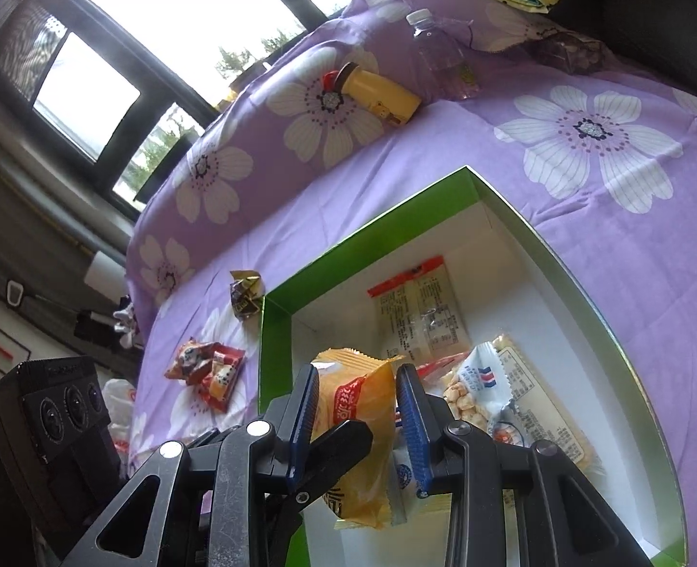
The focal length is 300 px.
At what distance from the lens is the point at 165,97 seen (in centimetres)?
85.5

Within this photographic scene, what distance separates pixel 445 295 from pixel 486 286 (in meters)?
0.033

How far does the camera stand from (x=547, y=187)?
21.7 centimetres

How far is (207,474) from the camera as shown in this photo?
6.2cm

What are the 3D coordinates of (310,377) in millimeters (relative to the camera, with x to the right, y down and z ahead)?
(-14, 35, 108)

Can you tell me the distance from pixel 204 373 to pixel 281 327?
203 millimetres

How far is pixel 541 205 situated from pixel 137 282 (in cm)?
92.6

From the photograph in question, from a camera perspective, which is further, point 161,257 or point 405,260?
point 161,257

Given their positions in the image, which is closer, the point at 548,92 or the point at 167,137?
the point at 548,92

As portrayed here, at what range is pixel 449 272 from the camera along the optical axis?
23.4cm

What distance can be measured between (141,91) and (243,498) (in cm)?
138.9

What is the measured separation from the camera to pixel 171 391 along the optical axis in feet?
1.402

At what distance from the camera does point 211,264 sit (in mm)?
584

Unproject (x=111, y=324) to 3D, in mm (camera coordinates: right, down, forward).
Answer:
(-1203, 191, 1139)

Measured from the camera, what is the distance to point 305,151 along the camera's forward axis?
0.512m

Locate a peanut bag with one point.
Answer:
[479,390]

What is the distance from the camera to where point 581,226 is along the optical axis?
0.596 feet

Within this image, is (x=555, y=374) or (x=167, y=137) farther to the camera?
(x=167, y=137)
